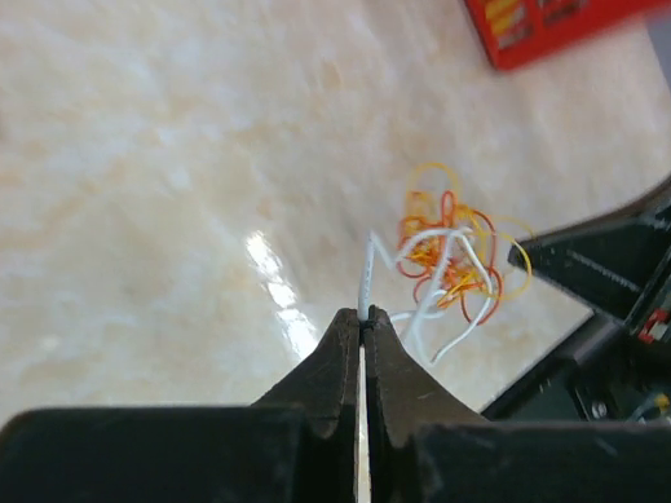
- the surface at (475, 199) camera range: 0.410m
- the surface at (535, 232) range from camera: 0.438m
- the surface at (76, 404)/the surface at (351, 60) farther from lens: the surface at (351, 60)
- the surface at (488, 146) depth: 0.424m
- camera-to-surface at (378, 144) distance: 0.375m
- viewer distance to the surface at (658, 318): 0.267m
